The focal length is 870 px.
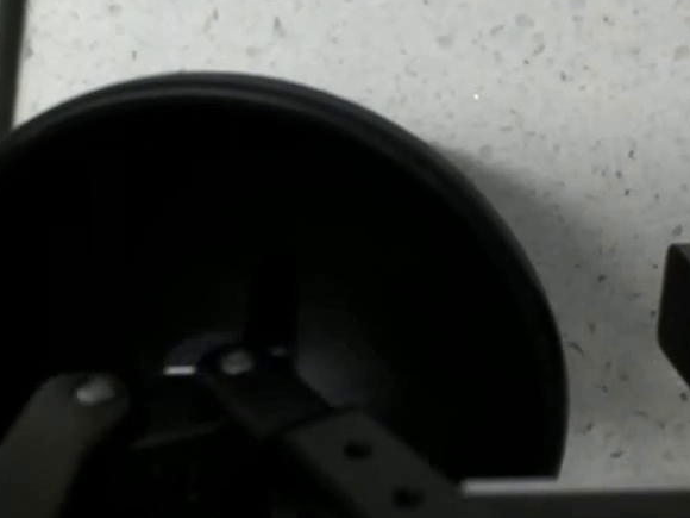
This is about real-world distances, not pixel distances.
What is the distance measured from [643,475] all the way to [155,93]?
0.542ft

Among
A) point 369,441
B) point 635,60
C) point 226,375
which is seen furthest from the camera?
point 635,60

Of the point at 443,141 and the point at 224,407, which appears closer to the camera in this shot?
the point at 224,407

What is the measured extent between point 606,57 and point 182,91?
3.87 inches

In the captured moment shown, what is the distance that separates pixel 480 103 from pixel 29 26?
109 millimetres

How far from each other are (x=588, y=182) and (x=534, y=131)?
0.018 metres

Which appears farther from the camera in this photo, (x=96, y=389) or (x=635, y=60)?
(x=635, y=60)

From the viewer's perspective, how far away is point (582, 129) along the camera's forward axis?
203 millimetres

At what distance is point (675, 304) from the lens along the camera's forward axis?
0.161 metres

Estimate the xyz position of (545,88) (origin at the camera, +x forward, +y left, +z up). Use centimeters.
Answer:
(20.0, -4.6, 3.9)

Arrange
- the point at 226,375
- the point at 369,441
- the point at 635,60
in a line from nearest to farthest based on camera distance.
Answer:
the point at 369,441 < the point at 226,375 < the point at 635,60

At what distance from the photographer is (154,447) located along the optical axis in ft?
0.371

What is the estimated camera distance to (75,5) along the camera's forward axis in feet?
0.662

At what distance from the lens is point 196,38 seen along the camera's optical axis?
0.204 m

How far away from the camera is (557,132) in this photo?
20.4cm

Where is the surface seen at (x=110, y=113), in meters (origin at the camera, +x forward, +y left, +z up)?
(0.154, 0.042, 0.026)

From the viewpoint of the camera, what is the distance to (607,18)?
0.193 metres

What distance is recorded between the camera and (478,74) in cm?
20.1

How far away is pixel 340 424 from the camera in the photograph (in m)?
0.100

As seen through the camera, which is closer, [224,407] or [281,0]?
[224,407]

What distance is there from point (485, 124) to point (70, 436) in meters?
0.131

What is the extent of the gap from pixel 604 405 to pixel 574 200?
5.7 centimetres

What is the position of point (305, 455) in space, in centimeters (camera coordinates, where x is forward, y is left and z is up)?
(9.4, 0.4, -2.1)
